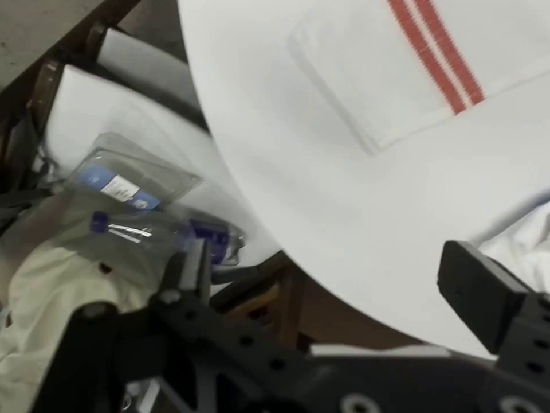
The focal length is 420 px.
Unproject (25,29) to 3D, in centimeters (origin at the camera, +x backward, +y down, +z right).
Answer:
(-115.6, -50.6, -71.4)

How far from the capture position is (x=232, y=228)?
0.688m

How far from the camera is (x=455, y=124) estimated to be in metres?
0.380

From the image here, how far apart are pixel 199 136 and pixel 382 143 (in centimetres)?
29.2

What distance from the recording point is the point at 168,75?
0.688 m

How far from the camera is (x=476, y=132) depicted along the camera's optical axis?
38.2 centimetres

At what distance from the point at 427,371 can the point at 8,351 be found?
0.744 meters

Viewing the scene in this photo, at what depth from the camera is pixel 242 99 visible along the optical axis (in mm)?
386

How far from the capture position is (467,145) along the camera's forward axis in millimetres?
391

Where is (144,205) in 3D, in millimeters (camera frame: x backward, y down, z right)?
(-619, -1, -197)

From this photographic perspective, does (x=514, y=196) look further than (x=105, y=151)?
No

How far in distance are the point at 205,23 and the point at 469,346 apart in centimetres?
50.5

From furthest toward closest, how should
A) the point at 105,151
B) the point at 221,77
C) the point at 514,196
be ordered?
1. the point at 105,151
2. the point at 514,196
3. the point at 221,77

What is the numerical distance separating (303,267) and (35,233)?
16.25 inches

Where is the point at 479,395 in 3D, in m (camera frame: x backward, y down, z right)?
(-0.084, 0.036, 0.039)

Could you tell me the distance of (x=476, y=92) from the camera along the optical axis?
359 mm

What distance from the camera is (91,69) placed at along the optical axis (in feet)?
2.064

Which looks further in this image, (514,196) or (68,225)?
(68,225)

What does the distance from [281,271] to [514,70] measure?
18.04 inches

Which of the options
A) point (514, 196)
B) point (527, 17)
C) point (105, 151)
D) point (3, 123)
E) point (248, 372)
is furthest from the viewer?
point (105, 151)

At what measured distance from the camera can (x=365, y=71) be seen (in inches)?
14.08

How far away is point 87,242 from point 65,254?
0.034 metres

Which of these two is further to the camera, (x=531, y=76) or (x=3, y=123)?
(x=3, y=123)
